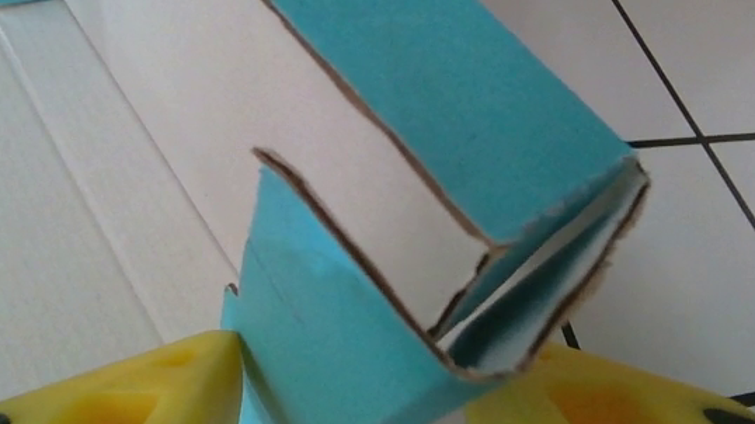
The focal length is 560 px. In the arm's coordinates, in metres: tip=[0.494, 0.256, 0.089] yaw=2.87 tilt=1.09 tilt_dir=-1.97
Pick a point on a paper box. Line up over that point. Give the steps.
Paper box: pixel (446, 198)
Where the gripper would land: (348, 356)
Gap right in the image ~ -0.004 m
Gap up in the image ~ -0.001 m
Image right, in the arm's axes = (cos(yaw), sin(yaw)) = (cos(2.87), sin(2.87)) = (-0.963, 0.268)
Image up, in the arm's axes = (-sin(yaw), cos(yaw)) = (-0.268, -0.963)
Move = gap right * image right + gap up * image up = -0.004 * (-0.963, 0.268) + (-0.001) * (-0.268, -0.963) = (0.004, 0.000) m
Goal = tip + move = (0.494, 0.256) + (0.004, 0.000) = (0.498, 0.256) m
Length of the move = sqrt(0.004**2 + 0.000**2) = 0.004 m
Lined up to begin with (within 0.02 m)? 0.004 < 0.02, so yes
